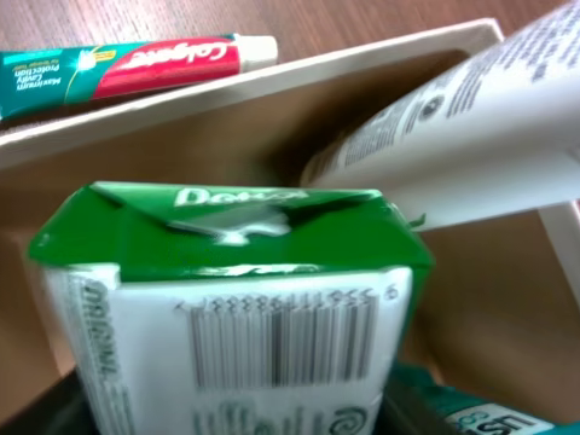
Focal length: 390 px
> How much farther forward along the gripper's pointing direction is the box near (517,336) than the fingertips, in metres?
Still 0.056 m.
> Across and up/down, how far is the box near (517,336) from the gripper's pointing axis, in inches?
Move the gripper 4.6 in to the right and 1.7 in down.
